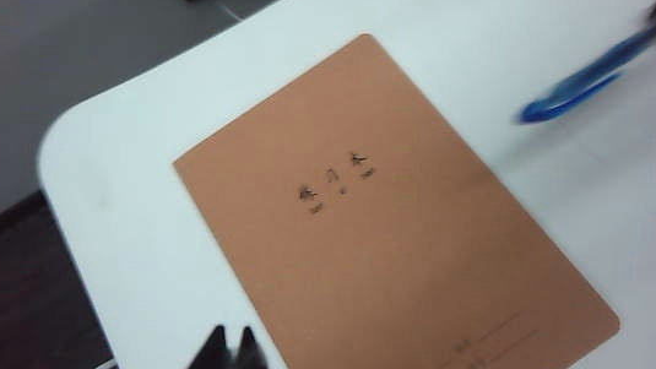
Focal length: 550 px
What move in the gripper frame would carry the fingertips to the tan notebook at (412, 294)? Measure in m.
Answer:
right by 0.087 meters, down by 0.183 meters, forward by 0.190 meters
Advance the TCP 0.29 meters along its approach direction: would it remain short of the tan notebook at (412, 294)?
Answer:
no
